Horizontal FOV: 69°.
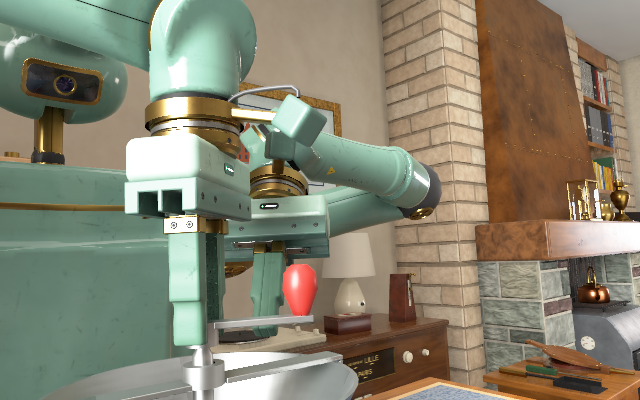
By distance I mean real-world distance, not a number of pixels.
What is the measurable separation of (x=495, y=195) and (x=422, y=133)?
52.3 centimetres

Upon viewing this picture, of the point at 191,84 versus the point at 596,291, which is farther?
the point at 596,291

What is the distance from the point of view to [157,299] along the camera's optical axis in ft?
1.956

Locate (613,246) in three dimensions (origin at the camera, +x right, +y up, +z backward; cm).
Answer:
(167.7, -26.6, -267.3)

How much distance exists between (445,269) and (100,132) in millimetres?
1737

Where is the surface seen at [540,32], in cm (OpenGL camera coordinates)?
(149.1, 113.3, -316.4)

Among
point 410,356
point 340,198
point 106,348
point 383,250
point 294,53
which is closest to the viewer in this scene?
point 106,348

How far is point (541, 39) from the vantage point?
3.153 metres

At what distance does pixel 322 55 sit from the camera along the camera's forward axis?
98.86 inches

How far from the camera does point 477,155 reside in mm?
2583

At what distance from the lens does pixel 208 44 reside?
1.050ft

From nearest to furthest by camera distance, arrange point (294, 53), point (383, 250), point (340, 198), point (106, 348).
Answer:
point (106, 348)
point (340, 198)
point (294, 53)
point (383, 250)

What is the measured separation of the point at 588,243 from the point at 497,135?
2.414 ft

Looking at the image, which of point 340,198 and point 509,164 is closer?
point 340,198

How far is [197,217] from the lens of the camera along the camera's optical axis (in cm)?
30.6

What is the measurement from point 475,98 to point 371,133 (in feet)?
2.015

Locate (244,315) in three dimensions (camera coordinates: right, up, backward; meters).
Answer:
(-0.328, -0.502, -2.034)

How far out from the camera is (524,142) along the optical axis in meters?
2.702

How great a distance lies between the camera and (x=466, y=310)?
235.2 centimetres

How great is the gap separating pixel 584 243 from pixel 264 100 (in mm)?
1786

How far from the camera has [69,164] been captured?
5.444ft

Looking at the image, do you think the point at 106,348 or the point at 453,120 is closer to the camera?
the point at 106,348

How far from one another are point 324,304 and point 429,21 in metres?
1.630
